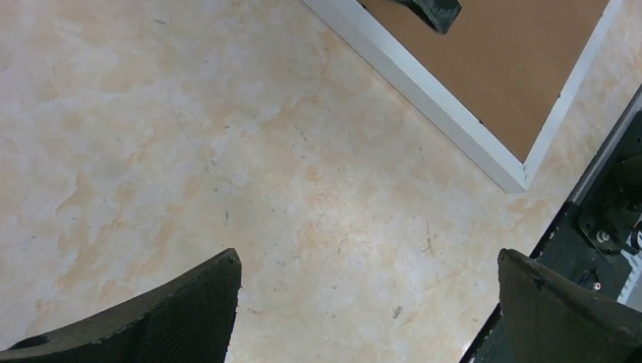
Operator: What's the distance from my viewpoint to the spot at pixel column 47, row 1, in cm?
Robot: 30.6 cm
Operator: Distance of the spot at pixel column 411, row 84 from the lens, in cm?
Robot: 37.0 cm
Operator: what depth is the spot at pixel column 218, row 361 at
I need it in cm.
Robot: 12.6 cm
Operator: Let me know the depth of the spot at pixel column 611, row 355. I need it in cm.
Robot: 7.3 cm
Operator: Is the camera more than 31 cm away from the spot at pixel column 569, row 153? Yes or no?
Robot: yes
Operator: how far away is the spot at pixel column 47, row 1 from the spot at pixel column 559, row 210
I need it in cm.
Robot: 47.1 cm
